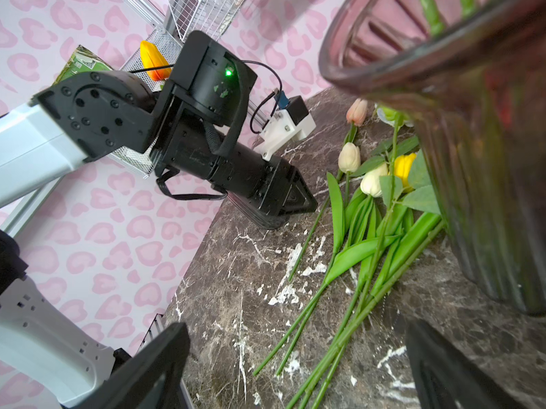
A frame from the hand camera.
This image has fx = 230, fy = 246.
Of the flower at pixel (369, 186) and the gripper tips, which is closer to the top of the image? the flower at pixel (369, 186)
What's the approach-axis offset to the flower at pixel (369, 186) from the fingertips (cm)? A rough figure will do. 22 cm
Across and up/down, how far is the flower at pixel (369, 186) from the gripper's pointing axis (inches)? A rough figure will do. 4 in to the right, 1 in down
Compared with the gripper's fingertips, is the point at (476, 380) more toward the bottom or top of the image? bottom
